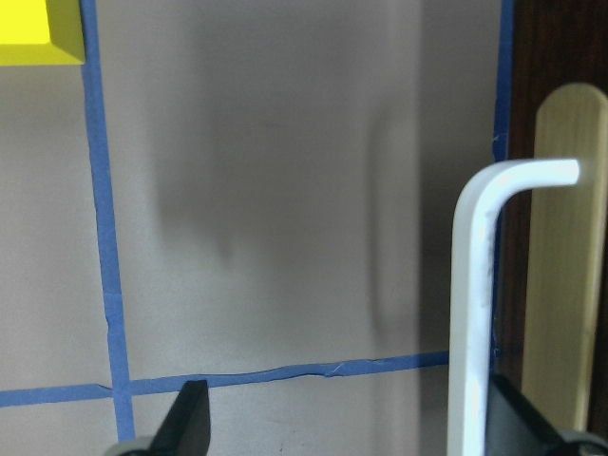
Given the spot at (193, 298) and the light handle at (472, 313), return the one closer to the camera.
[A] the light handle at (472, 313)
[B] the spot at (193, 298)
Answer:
[A]
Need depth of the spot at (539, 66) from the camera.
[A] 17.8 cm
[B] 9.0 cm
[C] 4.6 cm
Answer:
[A]
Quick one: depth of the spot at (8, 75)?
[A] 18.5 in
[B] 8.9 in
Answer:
[B]
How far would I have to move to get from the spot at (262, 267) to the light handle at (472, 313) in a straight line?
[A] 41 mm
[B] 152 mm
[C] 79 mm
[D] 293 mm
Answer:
[B]
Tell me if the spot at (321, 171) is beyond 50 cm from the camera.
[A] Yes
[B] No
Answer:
[B]
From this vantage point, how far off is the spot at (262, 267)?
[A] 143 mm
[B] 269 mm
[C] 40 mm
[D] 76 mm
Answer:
[B]
